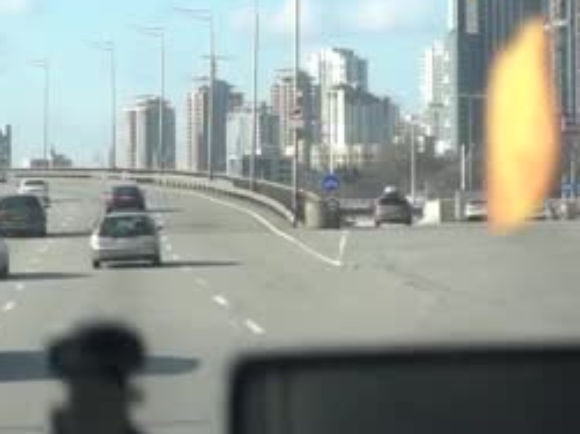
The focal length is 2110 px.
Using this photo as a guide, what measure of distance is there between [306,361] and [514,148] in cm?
3067

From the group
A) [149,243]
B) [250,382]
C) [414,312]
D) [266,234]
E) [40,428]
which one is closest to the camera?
[250,382]

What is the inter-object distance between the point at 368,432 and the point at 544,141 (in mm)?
26595

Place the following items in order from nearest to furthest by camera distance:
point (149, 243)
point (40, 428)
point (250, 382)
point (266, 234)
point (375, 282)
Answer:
1. point (250, 382)
2. point (40, 428)
3. point (375, 282)
4. point (149, 243)
5. point (266, 234)

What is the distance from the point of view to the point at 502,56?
16.6 m

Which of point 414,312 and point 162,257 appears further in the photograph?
point 162,257

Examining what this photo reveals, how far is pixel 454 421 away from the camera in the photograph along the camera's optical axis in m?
5.01

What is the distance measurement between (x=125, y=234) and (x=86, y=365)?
44.2m

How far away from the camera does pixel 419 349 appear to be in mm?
4892

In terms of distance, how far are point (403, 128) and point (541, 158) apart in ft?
25.3

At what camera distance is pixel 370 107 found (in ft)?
163

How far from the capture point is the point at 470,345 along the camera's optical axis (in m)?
4.96

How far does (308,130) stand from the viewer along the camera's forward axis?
6866cm

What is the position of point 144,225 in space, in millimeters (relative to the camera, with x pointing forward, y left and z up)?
(49120, 3385, -189)

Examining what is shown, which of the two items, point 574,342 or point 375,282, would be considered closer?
point 574,342

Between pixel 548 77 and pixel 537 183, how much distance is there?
27.0m

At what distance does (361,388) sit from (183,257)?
49.3 metres

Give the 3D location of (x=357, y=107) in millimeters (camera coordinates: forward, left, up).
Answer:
(47148, -1495, 2448)

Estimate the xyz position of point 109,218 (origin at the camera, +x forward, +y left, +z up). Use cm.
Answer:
(4954, 423, -3)

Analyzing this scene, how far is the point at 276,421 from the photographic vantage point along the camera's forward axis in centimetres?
478

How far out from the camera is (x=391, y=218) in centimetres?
7975

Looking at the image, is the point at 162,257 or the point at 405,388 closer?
the point at 405,388

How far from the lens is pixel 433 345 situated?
4.99 m
